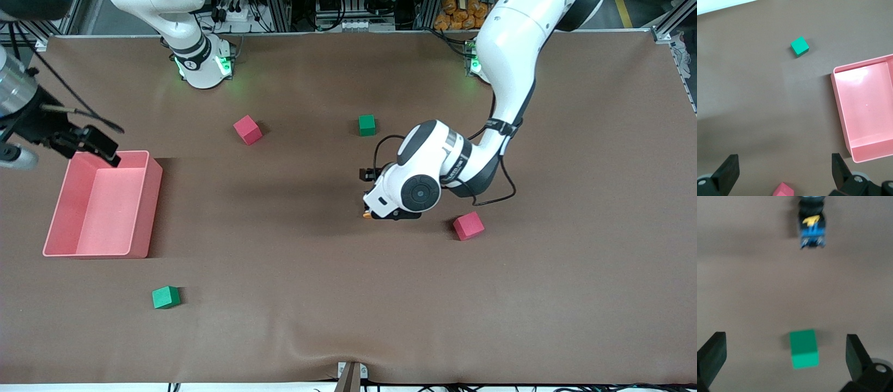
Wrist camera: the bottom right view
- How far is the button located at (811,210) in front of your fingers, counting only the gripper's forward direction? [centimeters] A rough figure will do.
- 6 centimeters.
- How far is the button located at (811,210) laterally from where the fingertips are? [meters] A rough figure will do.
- 0.02 meters to the right.
